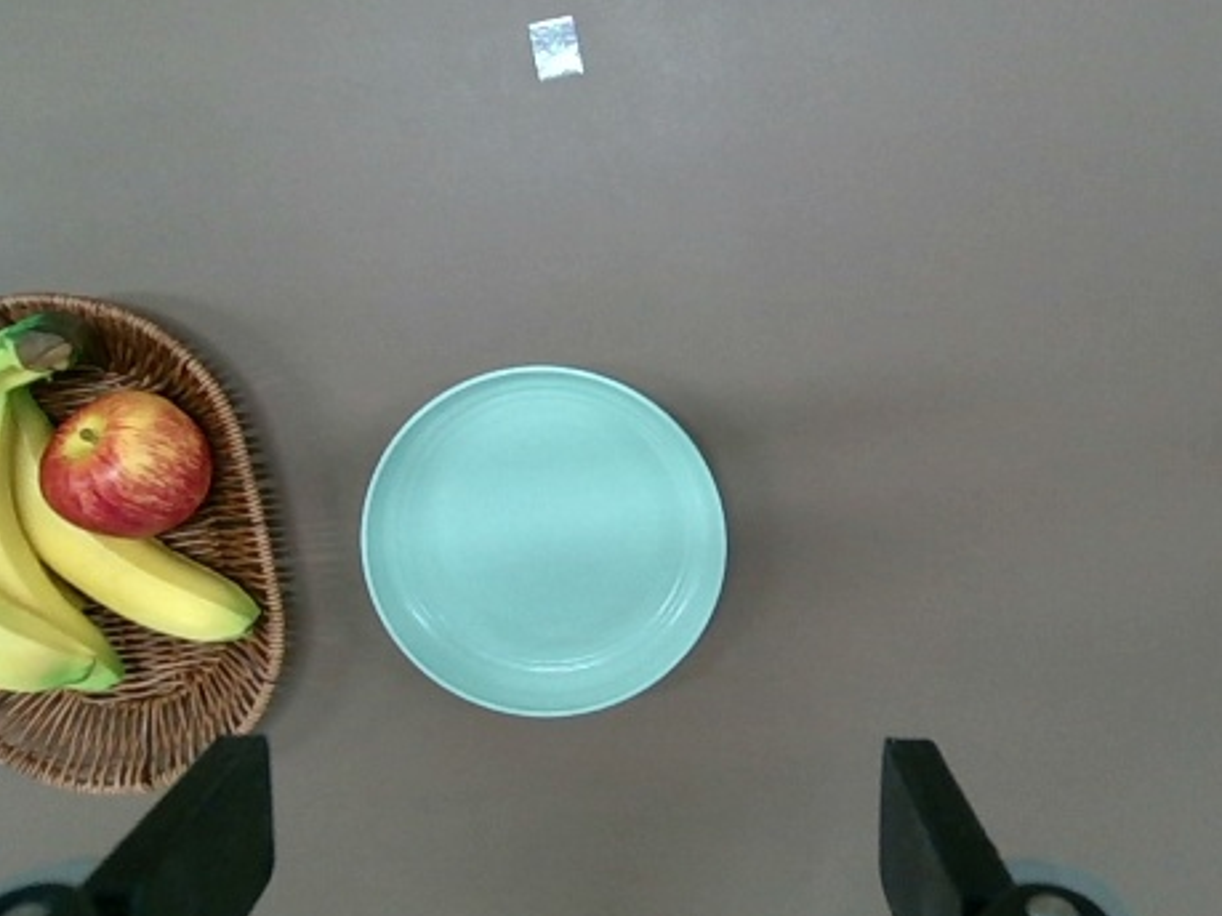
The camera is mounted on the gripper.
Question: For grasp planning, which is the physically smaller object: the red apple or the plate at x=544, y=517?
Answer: red apple

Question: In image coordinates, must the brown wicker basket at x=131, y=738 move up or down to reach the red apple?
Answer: up

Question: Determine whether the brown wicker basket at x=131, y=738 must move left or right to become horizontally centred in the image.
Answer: right

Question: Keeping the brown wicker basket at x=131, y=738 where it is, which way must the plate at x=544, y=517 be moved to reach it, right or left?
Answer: left

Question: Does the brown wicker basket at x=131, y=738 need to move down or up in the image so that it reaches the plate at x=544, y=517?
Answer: up

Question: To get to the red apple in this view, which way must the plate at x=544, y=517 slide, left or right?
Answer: left

